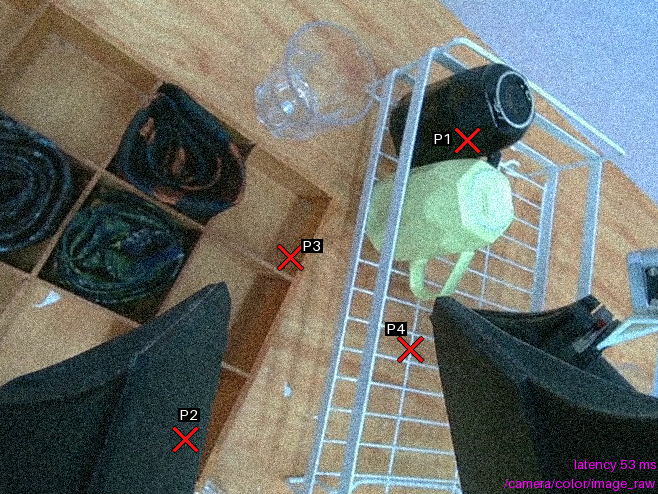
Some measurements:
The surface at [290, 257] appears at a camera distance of 16.7 in.
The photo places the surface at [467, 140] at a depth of 15.6 in.
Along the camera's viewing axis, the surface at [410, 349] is 20.0 in out.
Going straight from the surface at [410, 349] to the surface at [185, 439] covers 16.6 in.
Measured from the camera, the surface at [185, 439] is 4.3 in away.
